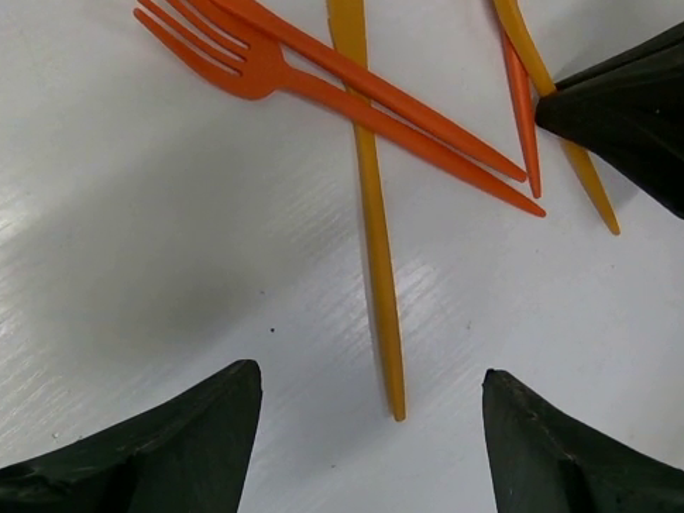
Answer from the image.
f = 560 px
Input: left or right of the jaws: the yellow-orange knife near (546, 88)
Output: It's right for the yellow-orange knife near (546, 88).
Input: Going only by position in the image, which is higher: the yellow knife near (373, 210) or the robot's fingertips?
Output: The yellow knife near (373, 210) is higher in the image.
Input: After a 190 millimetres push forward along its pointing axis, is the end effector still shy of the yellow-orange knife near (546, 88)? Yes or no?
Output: No.
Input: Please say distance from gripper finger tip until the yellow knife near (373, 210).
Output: About 81 millimetres from the yellow knife near (373, 210).
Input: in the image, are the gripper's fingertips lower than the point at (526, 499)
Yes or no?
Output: No.
